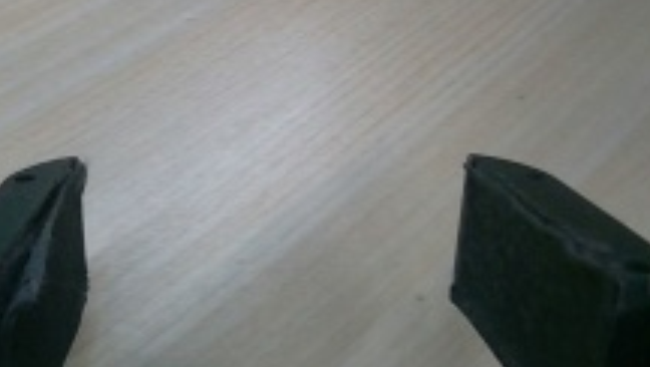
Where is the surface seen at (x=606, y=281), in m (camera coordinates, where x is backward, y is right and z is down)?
(-0.072, 0.028, 0.010)

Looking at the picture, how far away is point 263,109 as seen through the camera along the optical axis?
0.136 metres

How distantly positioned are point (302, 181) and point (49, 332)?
6.4 cm

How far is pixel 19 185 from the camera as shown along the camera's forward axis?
0.080m

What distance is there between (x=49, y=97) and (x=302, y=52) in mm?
55

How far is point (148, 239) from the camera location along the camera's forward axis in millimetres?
118

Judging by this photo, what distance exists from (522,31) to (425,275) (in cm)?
6.7

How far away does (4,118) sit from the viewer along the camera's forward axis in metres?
0.120

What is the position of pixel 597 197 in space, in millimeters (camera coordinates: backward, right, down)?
(-146, 56, 3)

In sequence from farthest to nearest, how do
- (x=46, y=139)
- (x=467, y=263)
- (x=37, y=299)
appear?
(x=46, y=139) > (x=467, y=263) > (x=37, y=299)

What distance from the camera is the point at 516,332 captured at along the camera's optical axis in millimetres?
88

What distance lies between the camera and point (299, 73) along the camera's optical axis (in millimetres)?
142

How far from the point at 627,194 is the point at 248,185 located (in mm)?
80

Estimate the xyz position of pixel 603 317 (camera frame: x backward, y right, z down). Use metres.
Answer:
(-0.073, 0.028, 0.014)

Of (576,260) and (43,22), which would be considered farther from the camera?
(43,22)

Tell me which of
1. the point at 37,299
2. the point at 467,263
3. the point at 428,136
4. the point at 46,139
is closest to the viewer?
the point at 37,299

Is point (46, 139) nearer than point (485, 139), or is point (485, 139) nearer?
point (46, 139)

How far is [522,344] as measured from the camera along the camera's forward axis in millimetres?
87

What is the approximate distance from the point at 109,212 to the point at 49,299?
0.139 feet

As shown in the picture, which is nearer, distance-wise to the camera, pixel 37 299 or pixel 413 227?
pixel 37 299

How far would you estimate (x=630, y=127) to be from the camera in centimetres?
15.6

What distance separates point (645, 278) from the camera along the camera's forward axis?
0.232 ft
